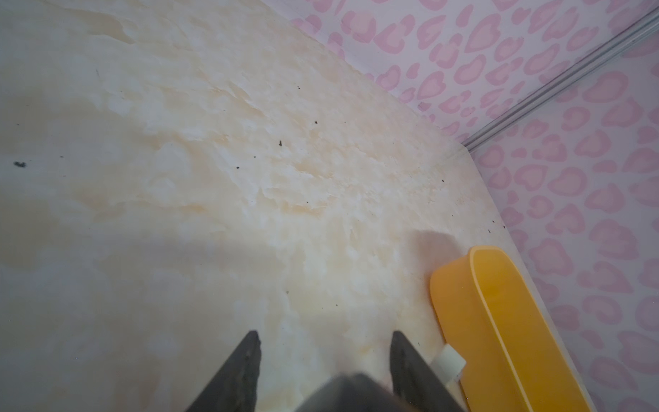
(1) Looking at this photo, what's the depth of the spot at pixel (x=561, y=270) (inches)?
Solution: 24.0 inches from the camera.
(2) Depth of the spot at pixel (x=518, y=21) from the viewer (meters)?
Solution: It's about 0.522 meters away.
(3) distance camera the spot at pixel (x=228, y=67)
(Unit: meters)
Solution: It's 0.269 meters away.
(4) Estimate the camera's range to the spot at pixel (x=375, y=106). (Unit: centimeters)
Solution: Looks like 47.9 centimeters.
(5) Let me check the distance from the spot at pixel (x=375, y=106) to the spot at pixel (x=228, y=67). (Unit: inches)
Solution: Somewhere around 11.7 inches.
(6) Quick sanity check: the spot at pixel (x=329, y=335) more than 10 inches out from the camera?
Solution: no
